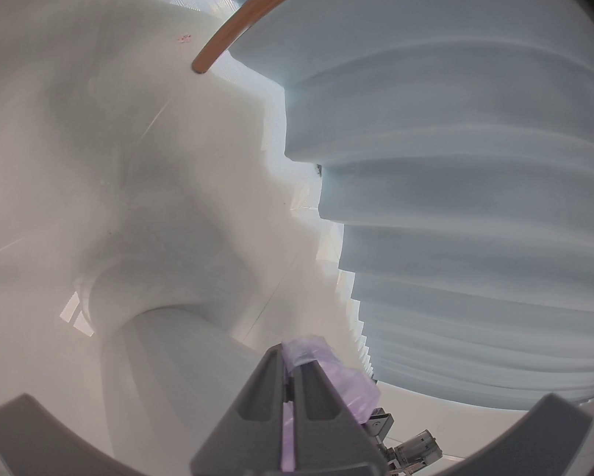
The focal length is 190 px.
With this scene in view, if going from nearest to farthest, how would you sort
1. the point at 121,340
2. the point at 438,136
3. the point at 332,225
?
1. the point at 121,340
2. the point at 438,136
3. the point at 332,225

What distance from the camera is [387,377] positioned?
137.1cm

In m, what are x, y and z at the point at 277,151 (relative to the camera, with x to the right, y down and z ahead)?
(-0.037, -0.175, 0.364)

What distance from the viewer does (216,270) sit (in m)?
0.278

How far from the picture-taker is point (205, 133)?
24.2 centimetres

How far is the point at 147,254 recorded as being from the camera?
0.638 ft

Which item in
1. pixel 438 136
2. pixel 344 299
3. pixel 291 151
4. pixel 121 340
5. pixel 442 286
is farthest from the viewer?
pixel 344 299

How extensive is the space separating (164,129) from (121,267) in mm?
182

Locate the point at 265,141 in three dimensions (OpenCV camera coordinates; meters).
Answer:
(-0.058, -0.182, 0.336)

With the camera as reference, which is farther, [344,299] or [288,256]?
[344,299]

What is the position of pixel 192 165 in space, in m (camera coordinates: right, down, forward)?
(-0.143, -0.102, 0.234)

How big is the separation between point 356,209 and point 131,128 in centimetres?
39.3

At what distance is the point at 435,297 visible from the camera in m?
0.511

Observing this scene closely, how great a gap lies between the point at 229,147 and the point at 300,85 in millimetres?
185

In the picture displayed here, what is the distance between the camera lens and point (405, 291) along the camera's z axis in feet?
1.854

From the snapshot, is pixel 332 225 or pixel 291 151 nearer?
pixel 291 151

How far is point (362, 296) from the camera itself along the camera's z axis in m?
0.653

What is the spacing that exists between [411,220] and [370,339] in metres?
0.867

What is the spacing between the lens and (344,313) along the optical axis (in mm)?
718

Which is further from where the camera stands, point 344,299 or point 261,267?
point 344,299

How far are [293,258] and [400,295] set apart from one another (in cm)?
40.7

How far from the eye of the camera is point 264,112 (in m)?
0.325

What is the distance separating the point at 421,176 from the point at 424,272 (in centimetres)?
24.3
